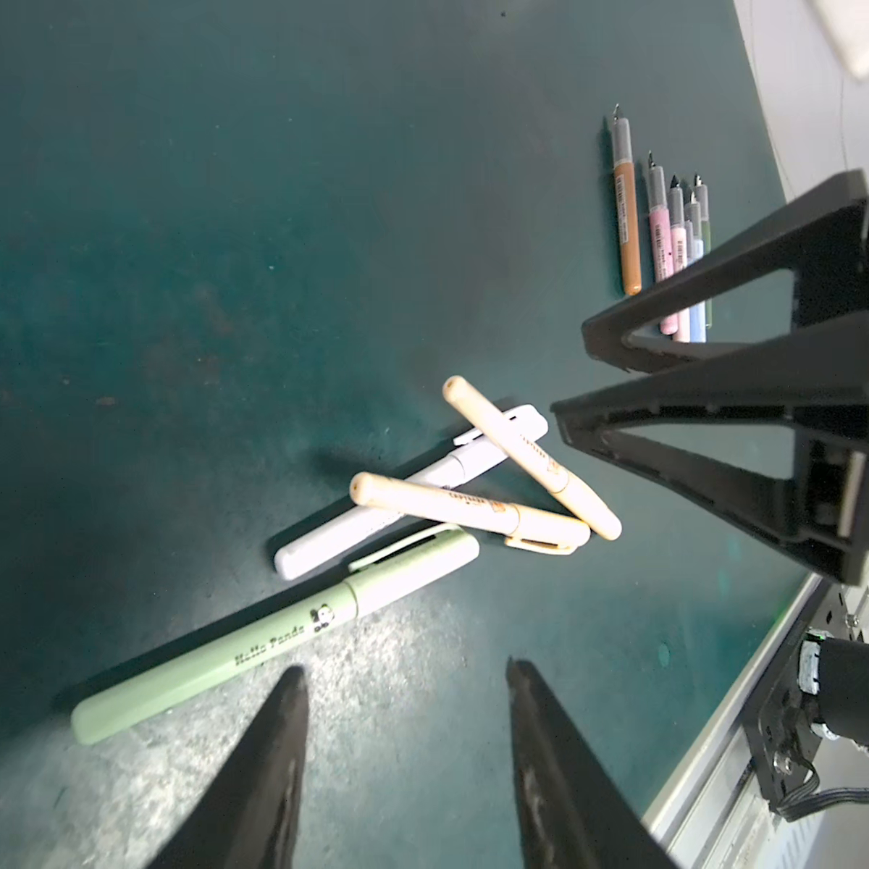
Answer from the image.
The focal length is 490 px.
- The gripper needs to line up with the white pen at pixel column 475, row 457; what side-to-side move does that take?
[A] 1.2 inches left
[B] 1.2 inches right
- [B] 1.2 inches right
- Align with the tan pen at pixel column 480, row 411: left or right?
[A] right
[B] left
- [A] right
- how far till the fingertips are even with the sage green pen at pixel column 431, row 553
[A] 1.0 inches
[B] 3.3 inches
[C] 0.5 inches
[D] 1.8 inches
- [B] 3.3 inches
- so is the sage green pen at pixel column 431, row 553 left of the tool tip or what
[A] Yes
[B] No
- [B] No
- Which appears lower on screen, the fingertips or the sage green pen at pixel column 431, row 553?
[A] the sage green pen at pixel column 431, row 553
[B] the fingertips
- [B] the fingertips
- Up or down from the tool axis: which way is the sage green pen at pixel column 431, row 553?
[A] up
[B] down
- [B] down
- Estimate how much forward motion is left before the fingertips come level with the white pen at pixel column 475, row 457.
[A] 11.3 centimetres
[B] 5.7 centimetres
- [A] 11.3 centimetres
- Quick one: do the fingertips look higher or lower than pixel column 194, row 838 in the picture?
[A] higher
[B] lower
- [A] higher
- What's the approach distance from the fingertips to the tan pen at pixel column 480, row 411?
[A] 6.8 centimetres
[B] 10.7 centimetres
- [B] 10.7 centimetres
